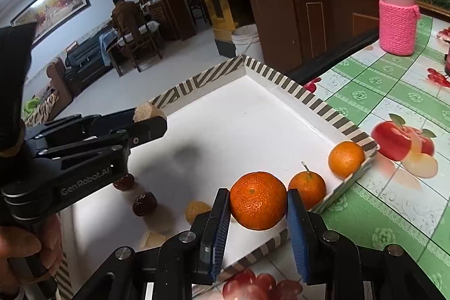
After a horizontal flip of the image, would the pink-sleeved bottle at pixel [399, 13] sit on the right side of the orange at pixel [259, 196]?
no

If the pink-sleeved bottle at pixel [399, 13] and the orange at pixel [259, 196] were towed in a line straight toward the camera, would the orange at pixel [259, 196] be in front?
yes

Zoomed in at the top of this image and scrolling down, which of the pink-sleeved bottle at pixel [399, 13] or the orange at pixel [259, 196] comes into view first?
the pink-sleeved bottle

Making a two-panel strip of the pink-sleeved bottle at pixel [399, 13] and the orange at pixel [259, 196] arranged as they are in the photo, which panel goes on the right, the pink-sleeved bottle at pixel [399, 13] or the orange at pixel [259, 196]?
the pink-sleeved bottle

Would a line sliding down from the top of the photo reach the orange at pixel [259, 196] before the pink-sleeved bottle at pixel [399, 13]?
no

